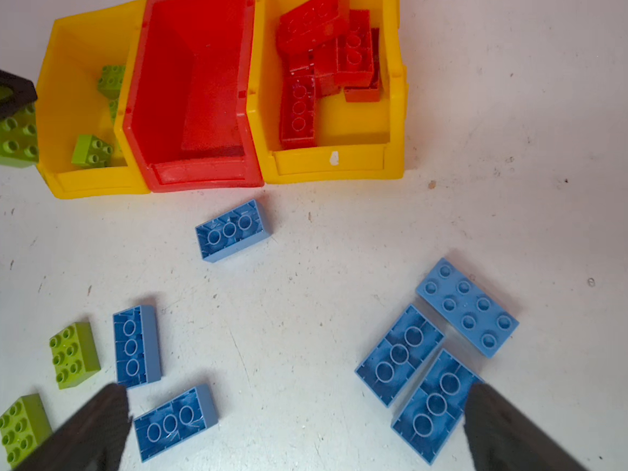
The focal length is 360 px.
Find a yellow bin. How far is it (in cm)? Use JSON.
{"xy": [361, 132], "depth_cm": 34.2}
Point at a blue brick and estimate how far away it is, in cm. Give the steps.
Location: (411, 338)
Endpoints: (371, 389), (427, 321)
Size in pixels = √((427 − 371)² + (389 − 321)²) = 88 px
Real size ≈ 6.2 cm
Depth = focal length × real size / size in pixels = 360 × 6.2 / 88 = 25.4 cm
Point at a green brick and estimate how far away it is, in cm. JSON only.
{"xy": [73, 348], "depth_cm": 34.2}
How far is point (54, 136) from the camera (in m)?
0.386
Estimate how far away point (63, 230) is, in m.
0.416
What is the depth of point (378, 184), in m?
0.326
